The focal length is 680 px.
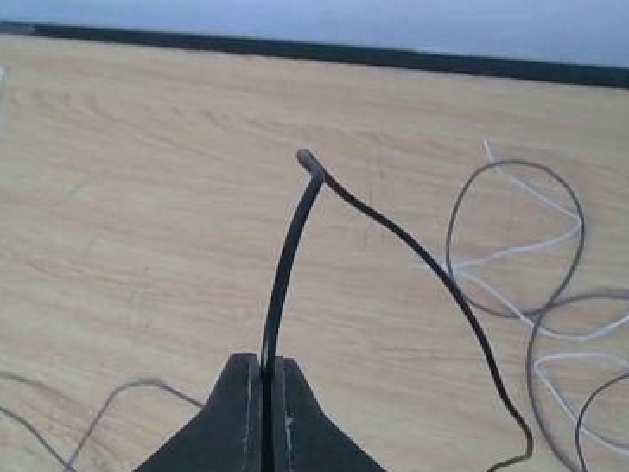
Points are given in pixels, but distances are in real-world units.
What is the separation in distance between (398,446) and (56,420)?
0.830 ft

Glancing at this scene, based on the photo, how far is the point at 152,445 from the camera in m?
0.467

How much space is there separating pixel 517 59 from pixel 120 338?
0.406m

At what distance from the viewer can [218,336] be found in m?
0.501

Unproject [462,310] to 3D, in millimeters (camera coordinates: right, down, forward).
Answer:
(103, 53, 479)

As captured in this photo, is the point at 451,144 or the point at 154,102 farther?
the point at 154,102

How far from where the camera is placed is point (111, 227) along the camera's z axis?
1.864 feet

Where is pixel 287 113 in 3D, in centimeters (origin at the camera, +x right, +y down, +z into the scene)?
(-2.4, -10.5, 59.6)

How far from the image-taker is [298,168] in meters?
0.565

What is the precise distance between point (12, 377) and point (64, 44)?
1.162ft

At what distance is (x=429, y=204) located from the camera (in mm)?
526

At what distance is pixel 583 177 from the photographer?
1.688 ft

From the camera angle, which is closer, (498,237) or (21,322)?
(498,237)

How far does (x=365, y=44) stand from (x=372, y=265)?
23.8 centimetres

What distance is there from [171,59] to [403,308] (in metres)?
0.339

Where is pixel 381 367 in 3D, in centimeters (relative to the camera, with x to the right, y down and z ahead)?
(4.6, 9.2, 46.8)

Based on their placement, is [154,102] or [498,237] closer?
[498,237]

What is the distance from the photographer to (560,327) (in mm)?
460

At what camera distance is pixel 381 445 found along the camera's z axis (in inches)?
17.37

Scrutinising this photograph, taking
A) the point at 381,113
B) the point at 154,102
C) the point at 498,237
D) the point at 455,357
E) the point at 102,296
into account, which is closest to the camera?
the point at 455,357

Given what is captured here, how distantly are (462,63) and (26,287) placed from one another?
416 mm

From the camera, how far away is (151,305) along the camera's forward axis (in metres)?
0.525

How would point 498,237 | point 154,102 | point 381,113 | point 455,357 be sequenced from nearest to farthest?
point 455,357, point 498,237, point 381,113, point 154,102
